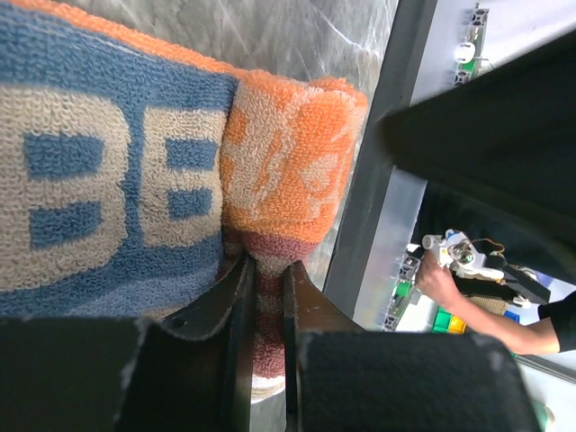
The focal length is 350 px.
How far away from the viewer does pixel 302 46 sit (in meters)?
0.16

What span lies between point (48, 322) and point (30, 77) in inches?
2.24

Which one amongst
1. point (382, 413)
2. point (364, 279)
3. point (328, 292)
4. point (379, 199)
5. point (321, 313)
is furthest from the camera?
point (364, 279)

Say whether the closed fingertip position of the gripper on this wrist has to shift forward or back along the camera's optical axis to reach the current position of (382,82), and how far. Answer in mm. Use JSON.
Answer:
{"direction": "forward", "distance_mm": 134}

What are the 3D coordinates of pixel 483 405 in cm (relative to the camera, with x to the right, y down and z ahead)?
(1.7, 1.6, 2.9)

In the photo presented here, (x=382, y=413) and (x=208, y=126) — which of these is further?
(x=208, y=126)

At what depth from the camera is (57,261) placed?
3.25 inches

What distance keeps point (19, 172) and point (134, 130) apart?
0.093 ft

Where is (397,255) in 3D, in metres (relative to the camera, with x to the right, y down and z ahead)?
(0.199, 0.066, 0.635)

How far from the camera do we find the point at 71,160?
7.9cm

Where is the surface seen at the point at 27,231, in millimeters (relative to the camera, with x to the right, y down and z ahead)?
(-56, 3, 75)

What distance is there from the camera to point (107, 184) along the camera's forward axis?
89 mm

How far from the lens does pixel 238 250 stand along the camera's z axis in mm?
132

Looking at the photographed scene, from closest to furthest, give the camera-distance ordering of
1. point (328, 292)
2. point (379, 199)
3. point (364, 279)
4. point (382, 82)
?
point (382, 82)
point (328, 292)
point (379, 199)
point (364, 279)

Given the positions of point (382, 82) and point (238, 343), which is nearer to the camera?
point (238, 343)

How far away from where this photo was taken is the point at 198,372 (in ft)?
0.16

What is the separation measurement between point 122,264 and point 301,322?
0.176 ft

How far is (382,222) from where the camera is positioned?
43.3cm

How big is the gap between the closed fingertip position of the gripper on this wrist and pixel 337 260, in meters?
0.17

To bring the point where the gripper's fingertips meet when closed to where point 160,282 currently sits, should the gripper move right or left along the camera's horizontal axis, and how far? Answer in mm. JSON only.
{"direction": "left", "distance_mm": 33}

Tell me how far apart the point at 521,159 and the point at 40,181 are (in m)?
0.12

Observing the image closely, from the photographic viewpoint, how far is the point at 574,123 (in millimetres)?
96

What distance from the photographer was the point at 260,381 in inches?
5.45

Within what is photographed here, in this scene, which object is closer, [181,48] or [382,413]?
[382,413]

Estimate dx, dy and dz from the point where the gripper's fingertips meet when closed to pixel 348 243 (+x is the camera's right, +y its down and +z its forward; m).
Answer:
(0.063, 0.005, 0.175)

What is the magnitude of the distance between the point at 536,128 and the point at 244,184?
8.9cm

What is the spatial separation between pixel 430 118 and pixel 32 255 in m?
0.12
